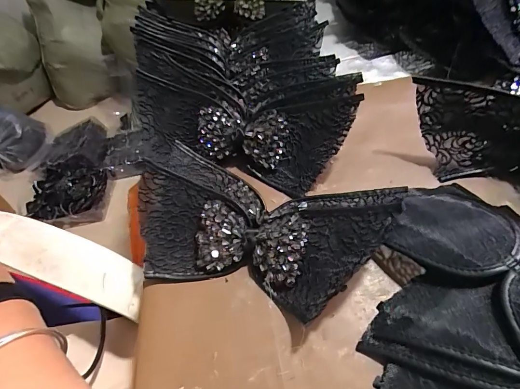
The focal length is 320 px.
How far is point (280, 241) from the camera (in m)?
0.235
